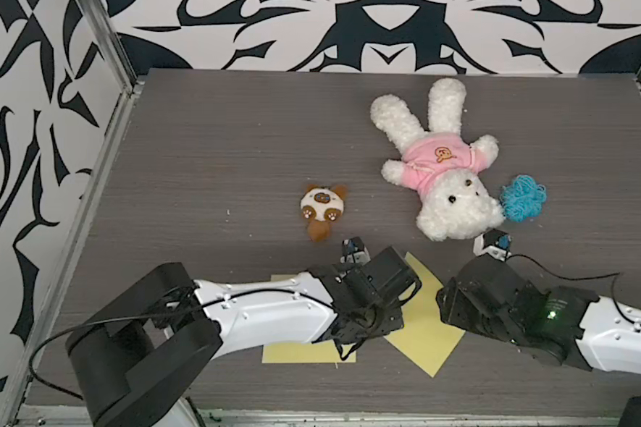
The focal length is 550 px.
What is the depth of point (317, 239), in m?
0.972
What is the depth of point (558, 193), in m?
1.044
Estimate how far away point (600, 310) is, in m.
0.589
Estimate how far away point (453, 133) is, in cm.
103.9
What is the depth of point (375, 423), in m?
0.811
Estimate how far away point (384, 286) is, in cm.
68.6
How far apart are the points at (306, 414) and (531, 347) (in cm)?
38.1
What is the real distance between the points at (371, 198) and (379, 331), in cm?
29.4
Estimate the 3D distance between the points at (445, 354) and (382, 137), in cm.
40.1
